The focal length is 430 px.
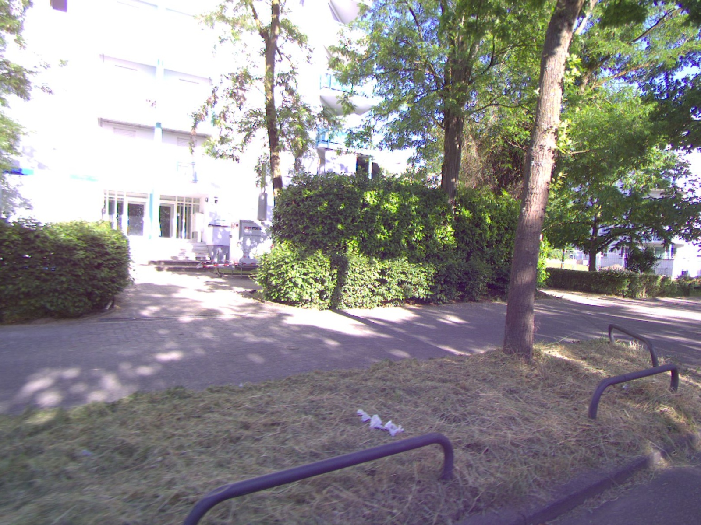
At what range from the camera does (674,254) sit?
151 feet

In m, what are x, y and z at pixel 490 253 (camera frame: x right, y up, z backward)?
(4.04, 0.25, -12.67)

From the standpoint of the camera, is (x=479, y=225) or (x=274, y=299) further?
(x=479, y=225)

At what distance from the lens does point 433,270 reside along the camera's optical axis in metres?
11.0

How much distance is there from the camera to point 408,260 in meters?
10.4

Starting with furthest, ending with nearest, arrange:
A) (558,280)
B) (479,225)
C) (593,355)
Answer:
(558,280) > (479,225) > (593,355)

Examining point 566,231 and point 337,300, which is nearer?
point 337,300

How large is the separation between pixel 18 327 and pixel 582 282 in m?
18.8

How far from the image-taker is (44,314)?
665cm

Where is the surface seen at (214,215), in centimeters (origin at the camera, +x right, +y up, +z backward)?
(-662, 218, -2082)

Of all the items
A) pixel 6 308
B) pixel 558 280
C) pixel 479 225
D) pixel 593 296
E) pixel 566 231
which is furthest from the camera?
pixel 566 231

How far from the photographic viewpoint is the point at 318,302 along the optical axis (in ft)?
30.4

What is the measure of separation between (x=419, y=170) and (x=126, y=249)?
9.43 metres

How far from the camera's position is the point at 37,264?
6228mm

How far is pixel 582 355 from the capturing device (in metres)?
5.72

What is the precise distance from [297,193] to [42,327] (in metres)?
5.99

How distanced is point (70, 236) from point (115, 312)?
1.48 meters

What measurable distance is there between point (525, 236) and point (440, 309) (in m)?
4.96

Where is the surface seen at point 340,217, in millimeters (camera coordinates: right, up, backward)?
(-243, 1024, -10114)

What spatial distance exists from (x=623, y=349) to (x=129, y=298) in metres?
8.99

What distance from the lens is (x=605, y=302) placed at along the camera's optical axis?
13085mm

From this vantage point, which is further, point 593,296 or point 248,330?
point 593,296

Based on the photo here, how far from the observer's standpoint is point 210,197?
21.3 metres
